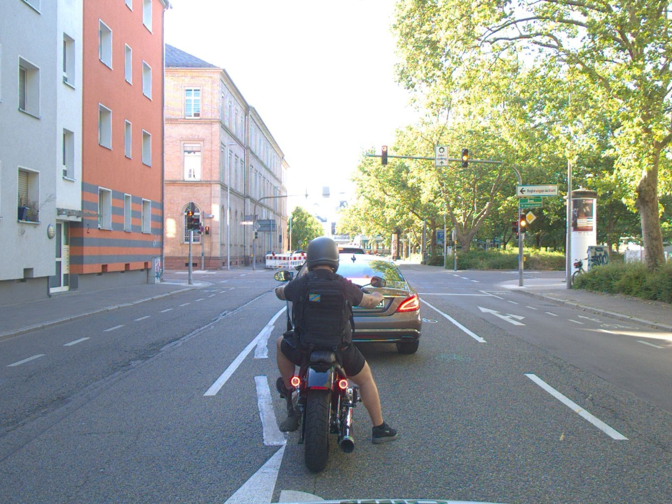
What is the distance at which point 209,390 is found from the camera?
7.55m

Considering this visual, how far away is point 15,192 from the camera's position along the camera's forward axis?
1750 cm

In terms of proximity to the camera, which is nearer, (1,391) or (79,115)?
(1,391)

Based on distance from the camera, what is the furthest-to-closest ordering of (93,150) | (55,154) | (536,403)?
(93,150), (55,154), (536,403)

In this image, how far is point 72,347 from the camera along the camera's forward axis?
11134mm

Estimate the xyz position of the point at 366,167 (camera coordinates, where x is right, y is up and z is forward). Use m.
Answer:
(3.38, 8.85, 74.78)

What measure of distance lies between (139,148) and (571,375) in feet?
75.2

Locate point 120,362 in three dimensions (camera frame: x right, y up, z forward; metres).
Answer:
(-3.00, -1.47, 9.57)

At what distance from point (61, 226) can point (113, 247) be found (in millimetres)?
3489

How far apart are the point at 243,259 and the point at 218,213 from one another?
37.4 ft

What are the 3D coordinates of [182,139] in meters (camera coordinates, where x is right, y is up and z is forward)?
(-10.88, 7.59, 48.43)

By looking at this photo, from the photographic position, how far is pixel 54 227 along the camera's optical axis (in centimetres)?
1974

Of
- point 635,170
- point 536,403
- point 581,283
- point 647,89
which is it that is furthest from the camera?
point 581,283

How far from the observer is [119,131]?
25525 millimetres

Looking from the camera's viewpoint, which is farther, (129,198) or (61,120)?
(129,198)

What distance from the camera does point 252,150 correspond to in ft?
203

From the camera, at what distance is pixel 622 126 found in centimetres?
2021

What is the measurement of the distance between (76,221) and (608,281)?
57.8 feet

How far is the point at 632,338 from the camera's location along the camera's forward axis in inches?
485

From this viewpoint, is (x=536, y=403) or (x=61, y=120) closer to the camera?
(x=536, y=403)

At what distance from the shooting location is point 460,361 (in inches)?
369

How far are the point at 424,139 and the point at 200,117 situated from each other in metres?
17.0

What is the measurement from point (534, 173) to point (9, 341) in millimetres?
42993
